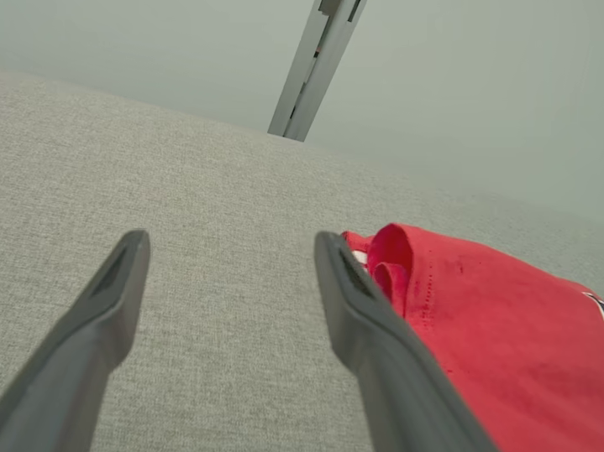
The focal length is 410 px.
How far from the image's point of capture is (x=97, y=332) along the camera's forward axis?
0.228 feet

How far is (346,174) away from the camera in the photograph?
0.42m

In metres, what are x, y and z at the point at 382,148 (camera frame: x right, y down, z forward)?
(0.156, -0.153, 0.840)

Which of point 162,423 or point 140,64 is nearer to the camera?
point 162,423

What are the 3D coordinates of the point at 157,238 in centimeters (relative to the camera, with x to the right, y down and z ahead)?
(-8.7, 0.7, 24.0)

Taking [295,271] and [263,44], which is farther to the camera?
[263,44]

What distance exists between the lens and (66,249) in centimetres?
20.6

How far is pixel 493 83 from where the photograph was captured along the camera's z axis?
0.81 metres

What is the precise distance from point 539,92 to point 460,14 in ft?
0.78

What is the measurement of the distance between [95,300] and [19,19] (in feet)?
2.28

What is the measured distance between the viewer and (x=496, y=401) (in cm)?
21.8

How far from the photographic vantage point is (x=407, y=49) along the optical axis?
2.399ft

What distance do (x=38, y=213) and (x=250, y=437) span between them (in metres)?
0.17

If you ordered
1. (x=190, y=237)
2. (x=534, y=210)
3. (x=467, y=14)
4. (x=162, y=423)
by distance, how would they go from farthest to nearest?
(x=467, y=14) > (x=534, y=210) > (x=190, y=237) > (x=162, y=423)

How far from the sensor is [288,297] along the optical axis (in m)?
0.25

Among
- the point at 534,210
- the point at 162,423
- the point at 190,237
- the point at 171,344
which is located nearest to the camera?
the point at 162,423

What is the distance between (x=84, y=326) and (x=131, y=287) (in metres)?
0.01

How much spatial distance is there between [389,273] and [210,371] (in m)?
0.11

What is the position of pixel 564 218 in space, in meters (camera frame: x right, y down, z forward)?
(0.320, -0.010, 0.565)

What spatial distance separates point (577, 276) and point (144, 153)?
0.40 m

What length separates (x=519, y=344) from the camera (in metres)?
0.25

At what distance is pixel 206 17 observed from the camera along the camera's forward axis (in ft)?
2.03
